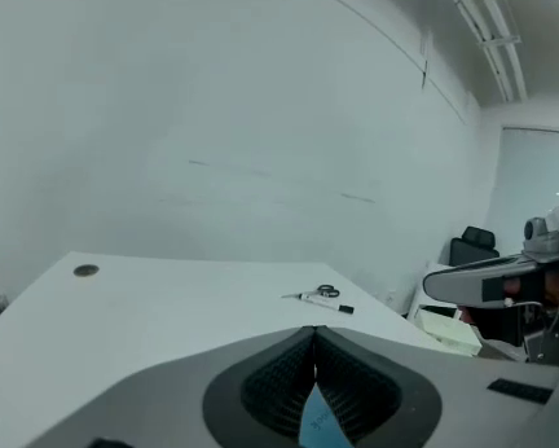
What's the range from the camera to point x=421, y=79? -> Close to 102.7 cm.
Hey, which is nearer the camera, point x=250, y=330 or point x=427, y=281? -> That's point x=427, y=281.
Point x=352, y=307 and point x=198, y=118: which is further from the camera? -> My answer is point x=198, y=118.
At what distance from the camera does point x=405, y=117 appear? -> Estimated at 104.6 cm.
